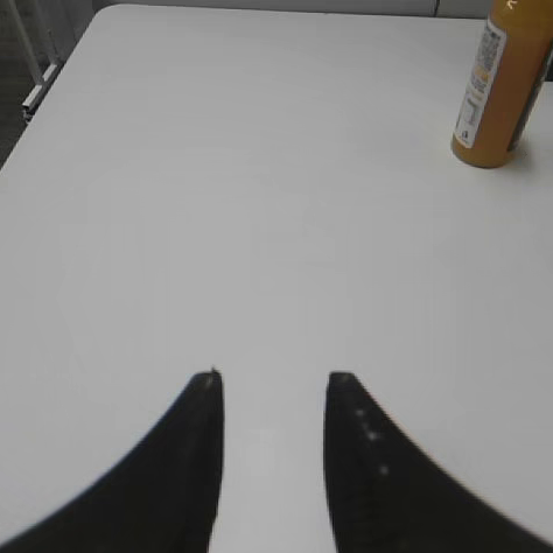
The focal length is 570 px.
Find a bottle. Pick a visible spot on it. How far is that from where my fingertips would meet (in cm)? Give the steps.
Where the fingertips would meet: at (274, 418), depth ≈ 12.0 cm
Bottle: at (523, 29), depth ≈ 40.6 cm
Forward = object depth − fingertip depth = 40.6 − 12.0 = 28.6 cm
Right of the fingertips ≈ 18.0 cm
Down from the fingertips ≈ -19.7 cm
Straight-line distance = √(forward² + right² + down²) = √(28.6² + 18.0² + (-19.7)²) = 39.1 cm
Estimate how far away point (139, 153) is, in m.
0.533
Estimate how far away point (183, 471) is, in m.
0.081
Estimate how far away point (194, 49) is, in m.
0.640
